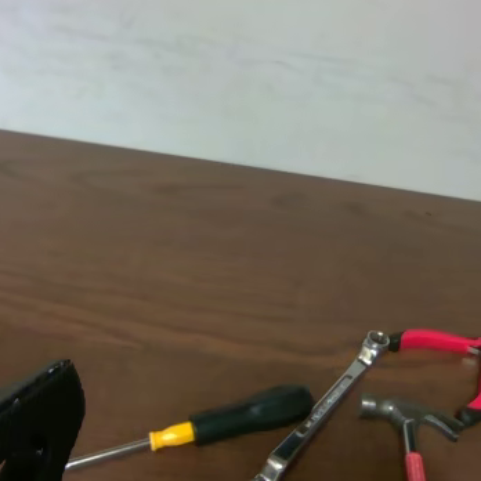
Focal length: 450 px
how should the end effector move to reach the silver wrench, relative to itself
Give it in centimeters. Roughly is fine. For the tool tip to get to the silver wrench, move it 0 cm right, 15 cm down and 11 cm forward.
The hammer: left or right of the hand? Relative to the gripper, the hammer is on the right.
Horizontal and vertical move so the jaws point at the screwdriver? Give it in centimeters. Roughly is fine. The lateral and vertical move bringing the gripper in line with the screwdriver is 0 cm left and 14 cm down.
How far to go forward till I'm level with the hammer? Give it in centimeters. Roughly is fine. In the gripper's forward direction, the gap from the tips to the hammer measures 14 cm.
